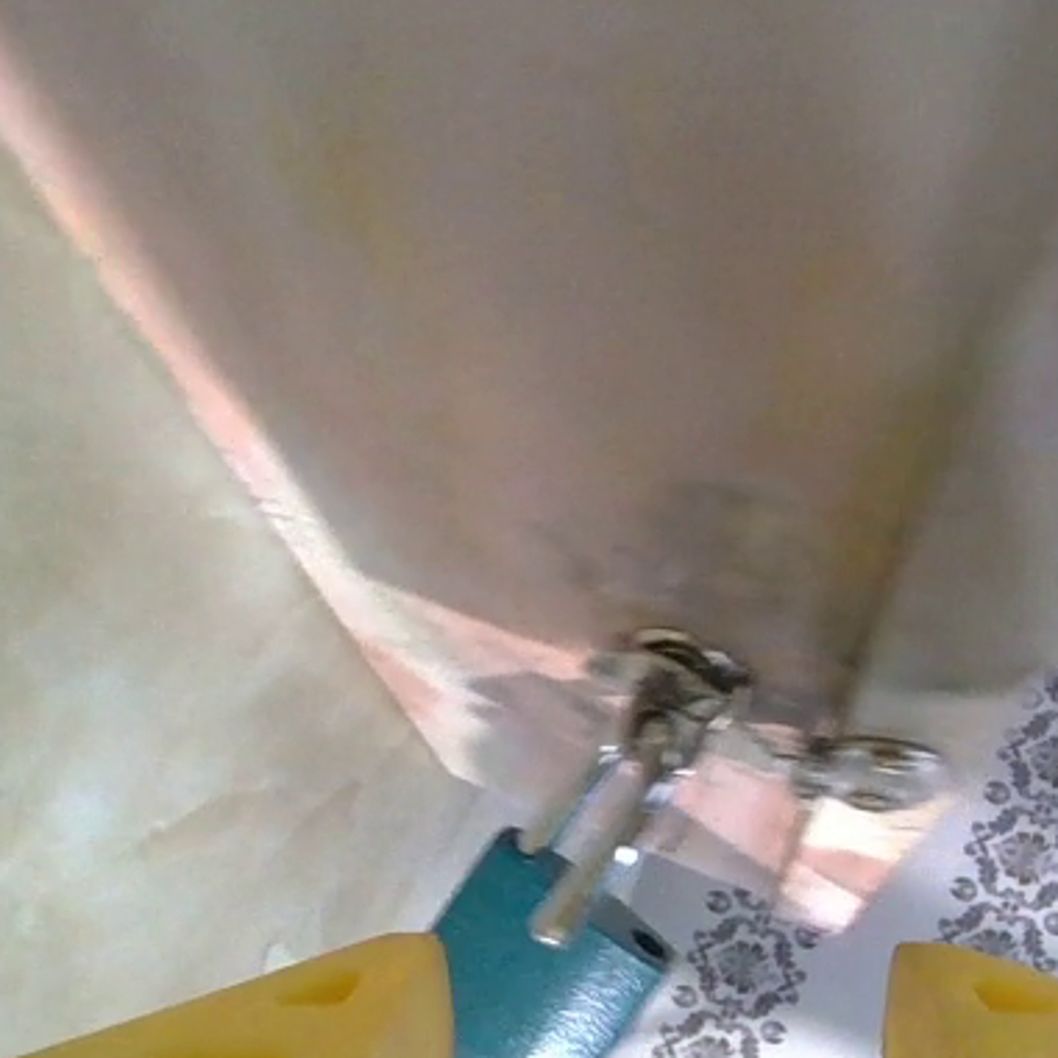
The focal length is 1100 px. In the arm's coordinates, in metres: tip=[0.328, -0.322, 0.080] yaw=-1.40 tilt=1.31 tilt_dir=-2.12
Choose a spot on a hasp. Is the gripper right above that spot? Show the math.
Hasp: pixel (675, 689)
Where the gripper would land: (29, 744)
Error right in the image ≈ 0.028 m
Error up in the image ≈ -0.006 m (measured in the arm's xy plane; from this camera angle, the point appears above the landing spot)
Image right, in the arm's axes = (cos(yaw), sin(yaw)) = (cos(-1.40), sin(-1.40)) = (0.170, -0.985)
Image up, in the arm's axes = (-sin(yaw), cos(yaw)) = (0.985, 0.170)
Move = error right · image right + error up · image up = 0.028 · (0.170, -0.985) + (-0.006) · (0.985, 0.170) = (-0.001, -0.029) m
New position = tip + move = (0.328, -0.322) + (-0.001, -0.029) = (0.327, -0.351) m
Length of the move = √((-0.001)² + (-0.029)²) = 0.029 m
Lined up (within 0.02 m)? 0.029 ≥ 0.02, so no
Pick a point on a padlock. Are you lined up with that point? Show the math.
Padlock: pixel (544, 998)
Where the gripper would land: (29, 744)
Error right in the image ≈ -0.003 m
Error up in the image ≈ -0.029 m
Image right, in the arm's axes = (cos(yaw), sin(yaw)) = (cos(-1.40), sin(-1.40)) = (0.170, -0.985)
Image up, in the arm's axes = (-sin(yaw), cos(yaw)) = (0.985, 0.170)
Move = error right · image right + error up · image up = -0.003 · (0.170, -0.985) + (-0.029) · (0.985, 0.170) = (-0.029, -0.002) m
New position = tip + move = (0.328, -0.322) + (-0.029, -0.002) = (0.299, -0.324) m
Length of the move = √((-0.029)² + (-0.002)²) = 0.029 m
Lined up (within 0.02 m)? 0.029 ≥ 0.02, so no
